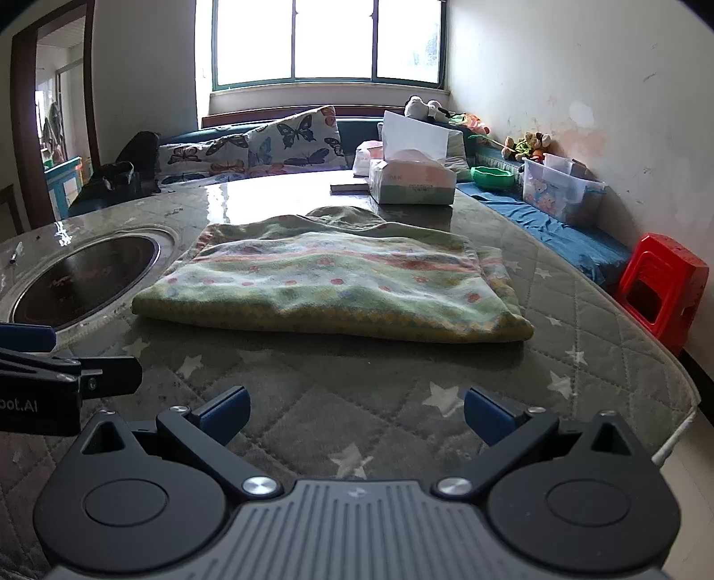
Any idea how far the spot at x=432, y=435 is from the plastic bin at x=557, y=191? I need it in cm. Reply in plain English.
approx 167.1 centimeters

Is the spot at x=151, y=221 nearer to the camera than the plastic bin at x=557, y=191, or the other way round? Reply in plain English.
The spot at x=151, y=221.

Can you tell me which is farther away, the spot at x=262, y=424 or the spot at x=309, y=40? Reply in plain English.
The farther one is the spot at x=309, y=40.

